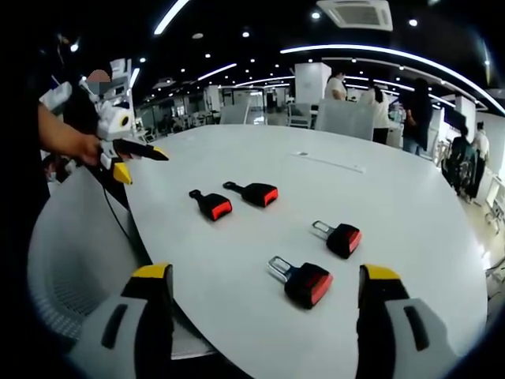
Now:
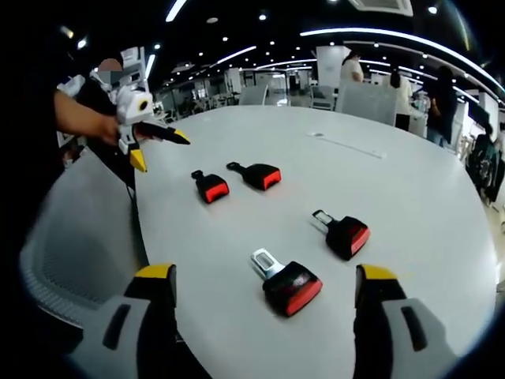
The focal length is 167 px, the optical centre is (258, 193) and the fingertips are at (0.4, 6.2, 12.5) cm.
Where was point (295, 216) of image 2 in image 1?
[296, 228]
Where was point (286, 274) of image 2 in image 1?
[303, 273]
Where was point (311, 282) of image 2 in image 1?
[325, 277]
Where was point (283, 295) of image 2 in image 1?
[305, 289]
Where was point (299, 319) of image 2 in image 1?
[319, 310]
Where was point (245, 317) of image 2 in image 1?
[271, 316]
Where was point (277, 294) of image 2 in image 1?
[299, 289]
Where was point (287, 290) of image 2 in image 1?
[308, 285]
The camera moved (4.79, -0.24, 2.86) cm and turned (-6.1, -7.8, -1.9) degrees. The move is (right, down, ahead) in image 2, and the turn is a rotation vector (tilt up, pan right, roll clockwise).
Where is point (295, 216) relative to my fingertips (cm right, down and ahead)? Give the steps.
Match in image 1: (296, 228)
Lens distortion: small
With the camera's turn undone = (296, 228) rotated by (6.1, 7.8, 1.9) degrees = (319, 212)
Disparity in x = 319 - 295 = 24 px
Pixels from centre = 319 - 258 = 61 px
Depth = (focal length · move right - pixels from centre · move ahead) / disparity = (167 · 4.79 - 61 · 2.86) / 24 = (799.93 - 174.46) / 24 = 625.47 / 24 = 26.1 cm
Right of the camera ≈ 6.0 cm
Down from the camera ≈ 3.7 cm
From the fingertips = (right, down, depth) - fingertips = (6.0, 3.7, 26.1) - (0.4, 6.2, 12.5) = (5.6, -2.5, 13.6) cm
Is that point where the fingertips would close? no
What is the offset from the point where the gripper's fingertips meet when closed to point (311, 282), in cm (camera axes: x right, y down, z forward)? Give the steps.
Match in image 1: (325, 277)
Lens distortion: too large to triangulate
Depth by eye ≈ 14.1 cm
Right of the camera ≈ 5.2 cm
Down from the camera ≈ 8.6 cm
From the fingertips = (right, down, depth) - fingertips = (5.2, 8.6, 14.1) - (0.4, 6.2, 12.5) = (4.8, 2.4, 1.6) cm
Is that point where the fingertips would close? no
